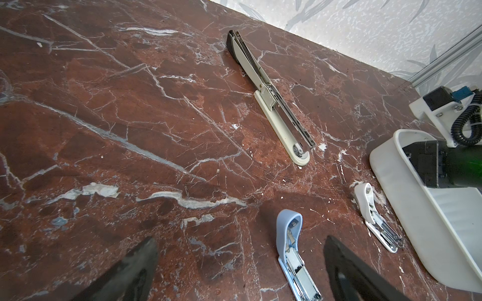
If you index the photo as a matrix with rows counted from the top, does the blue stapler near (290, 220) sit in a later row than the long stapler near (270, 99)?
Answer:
Yes
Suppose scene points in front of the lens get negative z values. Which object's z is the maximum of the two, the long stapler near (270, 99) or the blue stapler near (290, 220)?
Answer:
The blue stapler
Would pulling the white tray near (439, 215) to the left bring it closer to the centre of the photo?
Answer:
Yes
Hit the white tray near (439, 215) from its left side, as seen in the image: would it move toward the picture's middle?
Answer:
No
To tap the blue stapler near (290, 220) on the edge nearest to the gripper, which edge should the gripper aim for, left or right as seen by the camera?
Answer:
Left
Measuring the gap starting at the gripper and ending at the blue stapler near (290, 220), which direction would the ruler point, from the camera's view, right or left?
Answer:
Right
